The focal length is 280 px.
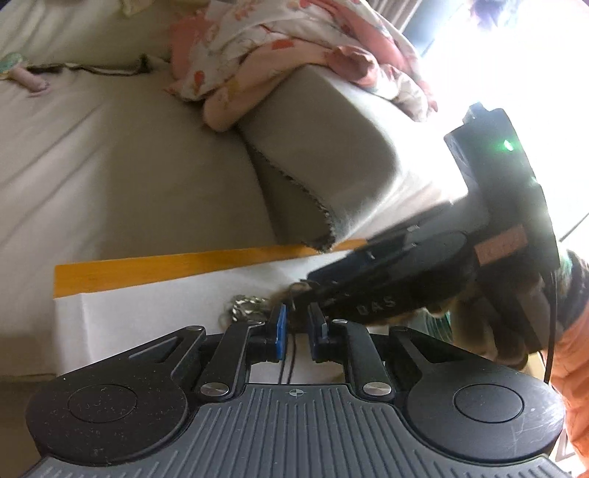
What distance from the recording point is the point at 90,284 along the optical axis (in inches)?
6.28

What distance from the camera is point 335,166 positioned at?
300 mm

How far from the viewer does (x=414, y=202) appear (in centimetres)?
32.3

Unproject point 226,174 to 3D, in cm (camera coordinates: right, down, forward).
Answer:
(-10.5, -10.5, 40.6)

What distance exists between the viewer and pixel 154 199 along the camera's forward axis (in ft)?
1.02

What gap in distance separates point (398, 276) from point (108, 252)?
277mm

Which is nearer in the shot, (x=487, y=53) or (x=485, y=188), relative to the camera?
(x=485, y=188)

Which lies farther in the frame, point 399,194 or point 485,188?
point 399,194

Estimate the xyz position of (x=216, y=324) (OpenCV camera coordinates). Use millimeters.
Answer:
(-59, 60, 195)

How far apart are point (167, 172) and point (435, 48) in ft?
9.07

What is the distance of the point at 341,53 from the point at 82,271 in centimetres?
41.8

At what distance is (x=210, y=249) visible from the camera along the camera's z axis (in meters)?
0.32

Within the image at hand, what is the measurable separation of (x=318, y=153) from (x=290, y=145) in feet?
0.22

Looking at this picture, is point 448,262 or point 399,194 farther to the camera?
point 399,194

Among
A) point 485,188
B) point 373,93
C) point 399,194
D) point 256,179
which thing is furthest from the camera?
point 256,179

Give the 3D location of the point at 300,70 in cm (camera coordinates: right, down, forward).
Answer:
(0.7, -26.0, 35.8)

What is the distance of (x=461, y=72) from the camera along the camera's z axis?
1813 mm

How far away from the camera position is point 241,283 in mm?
226

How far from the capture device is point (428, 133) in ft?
1.40

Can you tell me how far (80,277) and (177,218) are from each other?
0.17 metres

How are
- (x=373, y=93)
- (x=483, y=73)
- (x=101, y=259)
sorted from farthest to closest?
(x=483, y=73) → (x=373, y=93) → (x=101, y=259)

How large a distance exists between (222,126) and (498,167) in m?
0.44

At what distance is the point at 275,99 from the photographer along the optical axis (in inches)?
15.77
